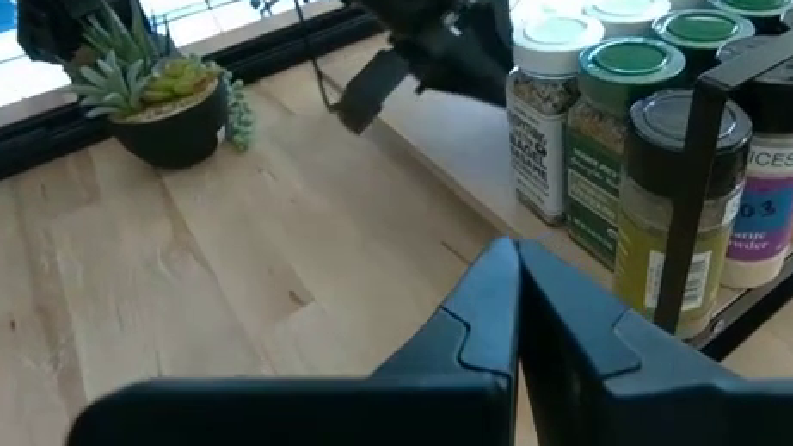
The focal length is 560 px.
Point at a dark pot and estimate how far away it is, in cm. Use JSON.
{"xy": [172, 140], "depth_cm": 46.5}
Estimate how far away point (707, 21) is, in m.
0.260
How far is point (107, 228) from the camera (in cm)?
43.4
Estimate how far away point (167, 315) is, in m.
0.353
